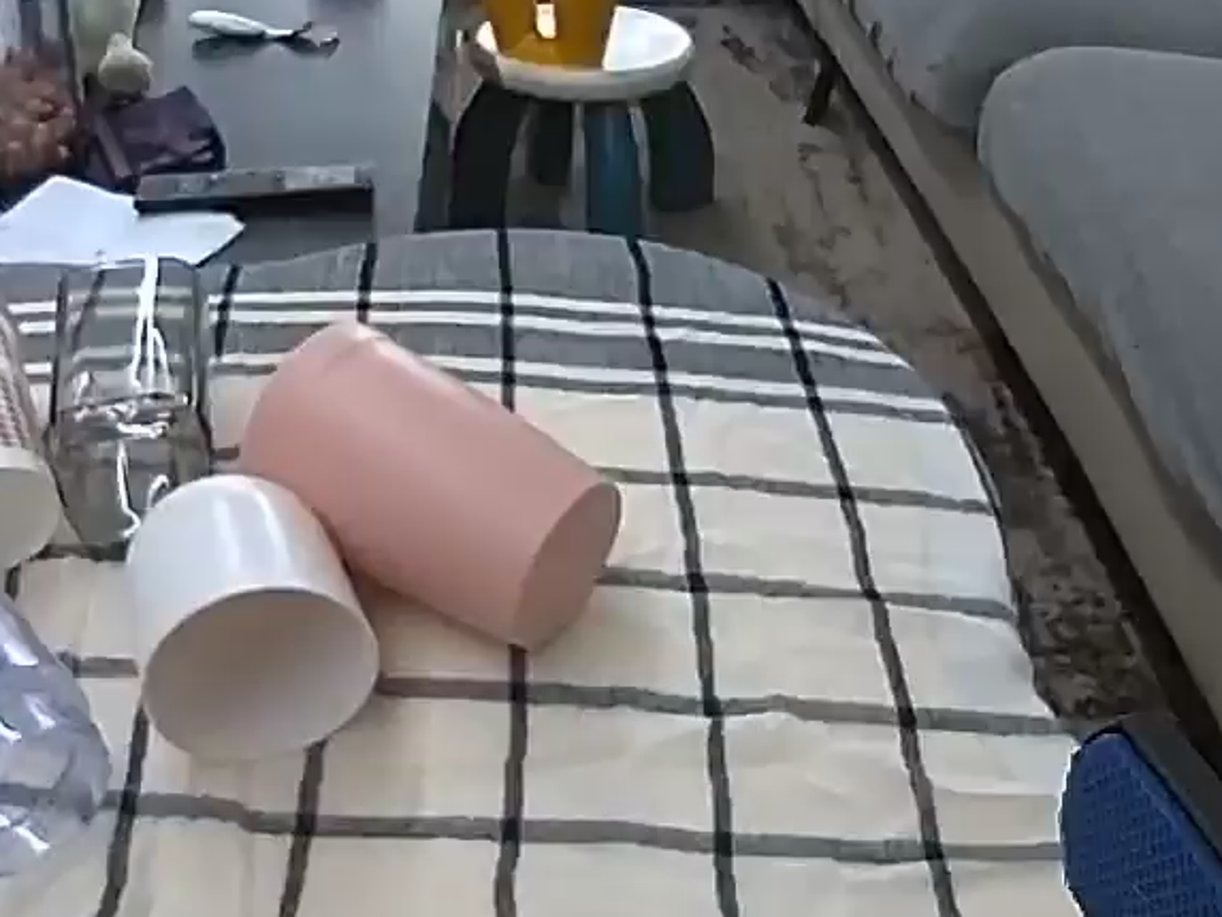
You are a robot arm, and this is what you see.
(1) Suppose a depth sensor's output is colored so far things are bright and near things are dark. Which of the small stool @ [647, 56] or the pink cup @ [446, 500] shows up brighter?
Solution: the small stool
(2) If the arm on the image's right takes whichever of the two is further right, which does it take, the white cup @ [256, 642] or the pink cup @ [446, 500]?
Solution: the pink cup
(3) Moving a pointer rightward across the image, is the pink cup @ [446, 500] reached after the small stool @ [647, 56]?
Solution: no
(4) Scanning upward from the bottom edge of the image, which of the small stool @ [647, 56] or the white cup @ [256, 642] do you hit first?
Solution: the white cup
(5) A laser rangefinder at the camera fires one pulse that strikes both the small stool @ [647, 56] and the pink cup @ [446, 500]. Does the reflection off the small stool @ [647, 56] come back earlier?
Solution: no
